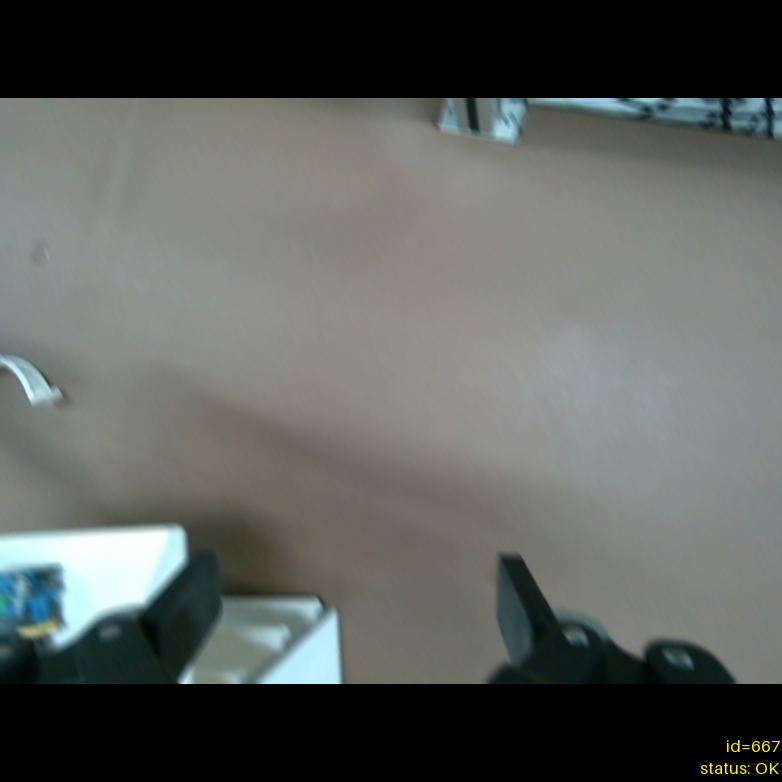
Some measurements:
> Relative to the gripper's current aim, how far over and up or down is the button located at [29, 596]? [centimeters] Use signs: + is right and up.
-21.8, -8.4
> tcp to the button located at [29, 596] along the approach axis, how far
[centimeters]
12.6
